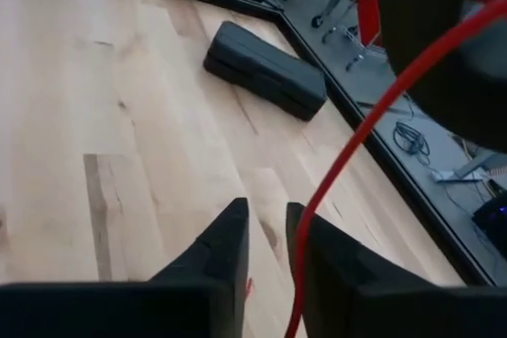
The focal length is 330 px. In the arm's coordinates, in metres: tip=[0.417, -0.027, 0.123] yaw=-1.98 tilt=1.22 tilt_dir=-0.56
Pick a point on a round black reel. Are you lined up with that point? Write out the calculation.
Round black reel: at (500, 112)
Going straight down, the gripper lands: below the picture
Error right in the picture ≈ 0.057 m
Error up in the picture ≈ 0.019 m
Picture right, in the arm's axes = (cos(yaw), sin(yaw)) = (cos(-1.98), sin(-1.98)) = (-0.398, -0.917)
Picture up, in the arm's axes = (-sin(yaw), cos(yaw)) = (0.917, -0.398)
Move = error right * picture right + error up * picture up = 0.057 * (-0.398, -0.917) + 0.019 * (0.917, -0.398) = (-0.005, -0.060) m
Target = tip + move = (0.417, -0.027) + (-0.005, -0.060) = (0.412, -0.087) m
Length of the move = sqrt((-0.005)^2 + (-0.060)^2) = 0.060 m
Lined up (within 0.02 m)? 0.060 >= 0.02, so no
